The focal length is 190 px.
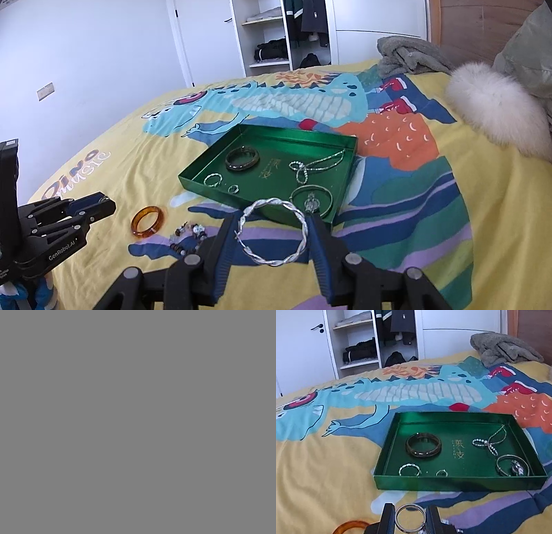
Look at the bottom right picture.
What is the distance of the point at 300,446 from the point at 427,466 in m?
0.34

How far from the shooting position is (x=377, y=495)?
29.0 cm

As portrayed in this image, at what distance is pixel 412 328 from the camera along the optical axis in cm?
142.2

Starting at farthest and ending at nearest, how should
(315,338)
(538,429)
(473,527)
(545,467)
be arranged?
(315,338) → (538,429) → (545,467) → (473,527)

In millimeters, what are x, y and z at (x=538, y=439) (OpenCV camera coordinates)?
(284, 26, 365)

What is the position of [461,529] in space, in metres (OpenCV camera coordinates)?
(0.068, 0.147, 0.225)

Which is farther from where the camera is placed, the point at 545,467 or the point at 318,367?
the point at 318,367

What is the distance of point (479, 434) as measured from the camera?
42.5 cm

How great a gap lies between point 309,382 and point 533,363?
227.4cm

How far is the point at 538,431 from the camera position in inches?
15.09

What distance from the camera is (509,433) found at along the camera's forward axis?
1.385 ft

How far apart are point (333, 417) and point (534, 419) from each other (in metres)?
0.58

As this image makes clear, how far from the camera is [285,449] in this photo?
0.43 m

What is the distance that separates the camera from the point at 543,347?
883mm

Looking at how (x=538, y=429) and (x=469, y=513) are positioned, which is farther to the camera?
(x=538, y=429)

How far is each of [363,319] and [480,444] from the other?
4.972ft

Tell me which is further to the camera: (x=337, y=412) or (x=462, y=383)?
(x=462, y=383)

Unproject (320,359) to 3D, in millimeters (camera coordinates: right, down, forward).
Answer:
(-1071, -785, 1949)

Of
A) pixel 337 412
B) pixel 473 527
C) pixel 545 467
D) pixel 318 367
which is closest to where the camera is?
pixel 473 527

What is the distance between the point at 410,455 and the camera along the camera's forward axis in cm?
37.7

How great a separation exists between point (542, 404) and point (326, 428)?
620 mm

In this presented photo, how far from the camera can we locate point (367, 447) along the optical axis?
405 millimetres

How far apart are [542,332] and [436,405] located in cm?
94.0
